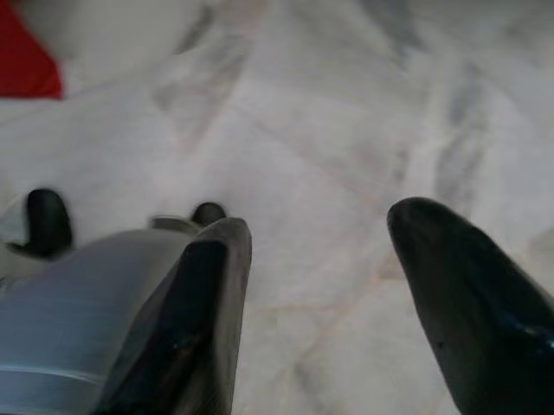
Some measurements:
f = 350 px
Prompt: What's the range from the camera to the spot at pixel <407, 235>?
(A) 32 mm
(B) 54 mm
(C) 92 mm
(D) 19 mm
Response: (C)

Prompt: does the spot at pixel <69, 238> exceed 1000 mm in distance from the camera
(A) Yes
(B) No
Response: (B)

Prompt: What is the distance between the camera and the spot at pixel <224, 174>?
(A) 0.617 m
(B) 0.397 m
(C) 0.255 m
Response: (A)

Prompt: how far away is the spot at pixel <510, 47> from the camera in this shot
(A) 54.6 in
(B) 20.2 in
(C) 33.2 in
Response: (C)

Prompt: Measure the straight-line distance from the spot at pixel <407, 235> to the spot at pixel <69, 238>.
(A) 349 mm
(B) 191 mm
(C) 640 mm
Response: (C)

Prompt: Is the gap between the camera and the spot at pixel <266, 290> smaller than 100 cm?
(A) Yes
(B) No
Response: (A)

